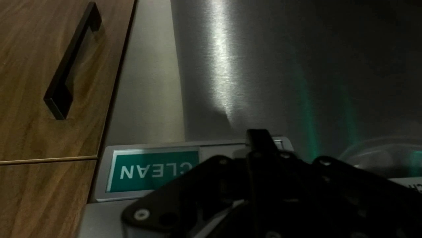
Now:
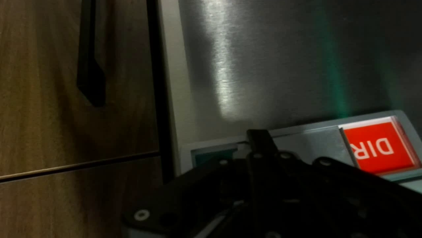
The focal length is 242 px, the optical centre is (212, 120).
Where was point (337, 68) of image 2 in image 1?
[249, 105]
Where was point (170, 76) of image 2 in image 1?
[117, 100]
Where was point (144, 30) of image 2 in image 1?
[113, 70]
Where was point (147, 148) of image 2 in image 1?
[87, 153]
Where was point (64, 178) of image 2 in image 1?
[13, 169]
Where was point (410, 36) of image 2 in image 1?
[314, 88]
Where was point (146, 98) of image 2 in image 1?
[99, 117]
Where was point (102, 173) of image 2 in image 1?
[45, 168]
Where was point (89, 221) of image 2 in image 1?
[21, 204]
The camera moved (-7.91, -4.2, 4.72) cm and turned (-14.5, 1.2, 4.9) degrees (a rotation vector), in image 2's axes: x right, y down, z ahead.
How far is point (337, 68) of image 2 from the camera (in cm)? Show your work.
Match in image 1: (249, 105)
Lens distortion: small
With the camera's turn undone = (249, 105) rotated by (14.5, -1.2, -4.9) degrees = (241, 38)
Parallax in x = 241 - 337 = -96 px
Pixels from centre = 241 - 212 = 29 px
Depth = (focal length * move right - pixels from centre * move ahead) / parallax = (242 * (-7.91) - 29 * 4.72) / (-96) = (-1914.22 - 136.88) / (-96) = -2051.1 / (-96) = 21.4 cm
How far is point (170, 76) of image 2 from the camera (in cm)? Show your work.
Match in image 1: (117, 100)
Lens distortion: small
With the camera's turn undone = (117, 100) rotated by (14.5, -1.2, -4.9) degrees = (102, 44)
Parallax in x = 102 - 170 = -68 px
Pixels from centre = 102 - 212 = -110 px
Depth = (focal length * move right - pixels from centre * move ahead) / parallax = (242 * (-7.91) - (-110) * 4.72) / (-68) = (-1914.22 - (-519.2)) / (-68) = -1395.02 / (-68) = 20.5 cm
